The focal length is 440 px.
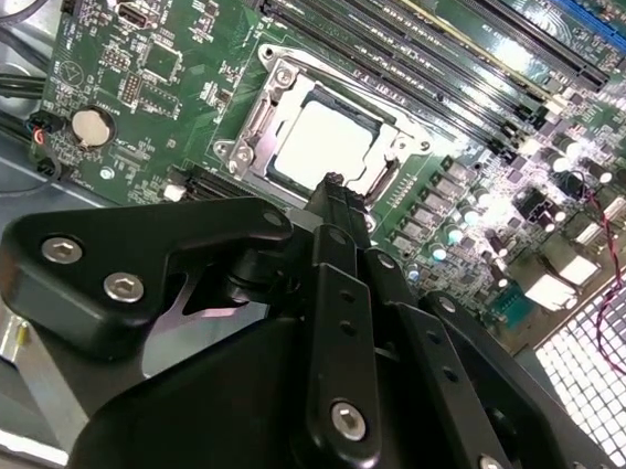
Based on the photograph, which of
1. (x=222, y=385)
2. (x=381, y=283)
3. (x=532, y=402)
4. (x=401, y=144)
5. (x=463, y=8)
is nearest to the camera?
(x=222, y=385)

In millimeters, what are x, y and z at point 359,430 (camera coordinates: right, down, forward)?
(7, 28, 62)

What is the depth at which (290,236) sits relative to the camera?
0.368 feet

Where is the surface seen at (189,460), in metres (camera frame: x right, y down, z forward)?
(-0.016, 0.029, 0.055)

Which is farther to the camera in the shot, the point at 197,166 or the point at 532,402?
the point at 197,166

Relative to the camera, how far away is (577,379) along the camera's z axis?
0.22m

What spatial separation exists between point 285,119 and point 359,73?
0.04m

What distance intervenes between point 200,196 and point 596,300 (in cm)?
22.4

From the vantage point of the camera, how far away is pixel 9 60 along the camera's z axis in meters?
0.23

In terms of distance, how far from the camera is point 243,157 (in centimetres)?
23.6

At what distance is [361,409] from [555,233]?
0.24 m

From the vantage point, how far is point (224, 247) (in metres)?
0.10

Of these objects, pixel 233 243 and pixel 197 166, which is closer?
pixel 233 243

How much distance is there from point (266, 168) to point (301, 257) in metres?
0.13

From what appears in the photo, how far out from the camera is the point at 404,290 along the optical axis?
0.12 m

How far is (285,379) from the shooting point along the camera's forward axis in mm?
74

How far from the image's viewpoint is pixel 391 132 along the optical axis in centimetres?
22.5

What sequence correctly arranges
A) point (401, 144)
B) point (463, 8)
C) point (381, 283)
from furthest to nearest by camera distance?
1. point (401, 144)
2. point (463, 8)
3. point (381, 283)

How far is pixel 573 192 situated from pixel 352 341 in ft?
0.67

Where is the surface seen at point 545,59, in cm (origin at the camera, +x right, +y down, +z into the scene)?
(11.0, -8.3, 20.9)

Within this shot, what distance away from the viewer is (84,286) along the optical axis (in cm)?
6.7

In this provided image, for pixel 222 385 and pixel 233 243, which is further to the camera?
pixel 233 243

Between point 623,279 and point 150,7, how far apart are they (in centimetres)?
27.2
